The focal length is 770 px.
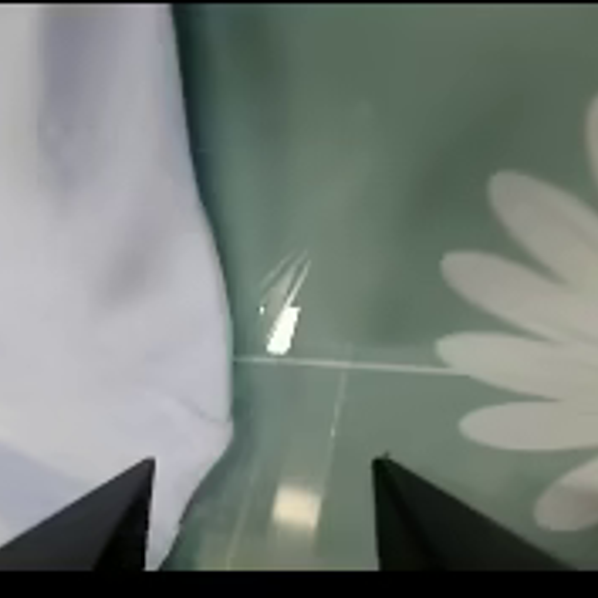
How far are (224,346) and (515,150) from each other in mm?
100

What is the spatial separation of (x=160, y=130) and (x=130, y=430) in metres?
0.124

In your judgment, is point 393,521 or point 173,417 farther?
point 173,417

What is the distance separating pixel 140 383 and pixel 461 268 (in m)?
0.123

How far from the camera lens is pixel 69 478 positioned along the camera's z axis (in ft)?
1.005

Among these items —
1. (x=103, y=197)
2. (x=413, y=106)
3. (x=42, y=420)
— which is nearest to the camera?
(x=413, y=106)

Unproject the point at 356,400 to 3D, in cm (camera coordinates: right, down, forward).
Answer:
(1.5, 2.6, 19.9)

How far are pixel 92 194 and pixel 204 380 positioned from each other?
6.4cm

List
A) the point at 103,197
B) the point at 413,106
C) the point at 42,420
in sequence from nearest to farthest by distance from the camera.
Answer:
1. the point at 413,106
2. the point at 103,197
3. the point at 42,420

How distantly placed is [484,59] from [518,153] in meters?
0.018

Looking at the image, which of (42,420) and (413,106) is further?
(42,420)

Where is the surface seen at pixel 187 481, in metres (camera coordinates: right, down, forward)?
(-0.039, 0.063, 0.265)

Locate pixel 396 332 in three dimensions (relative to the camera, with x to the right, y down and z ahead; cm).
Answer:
(2.3, 0.8, 18.0)

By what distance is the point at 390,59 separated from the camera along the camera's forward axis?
14.6cm

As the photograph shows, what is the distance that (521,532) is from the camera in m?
0.203

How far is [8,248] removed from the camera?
0.231 m

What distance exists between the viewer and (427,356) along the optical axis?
181 mm

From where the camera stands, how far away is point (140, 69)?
0.570ft

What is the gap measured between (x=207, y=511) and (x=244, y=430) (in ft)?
0.186

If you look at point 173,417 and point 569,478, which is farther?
point 173,417

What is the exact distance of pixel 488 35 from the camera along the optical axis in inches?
5.36

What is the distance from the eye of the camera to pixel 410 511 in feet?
0.539

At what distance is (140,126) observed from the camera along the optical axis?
18.2 centimetres
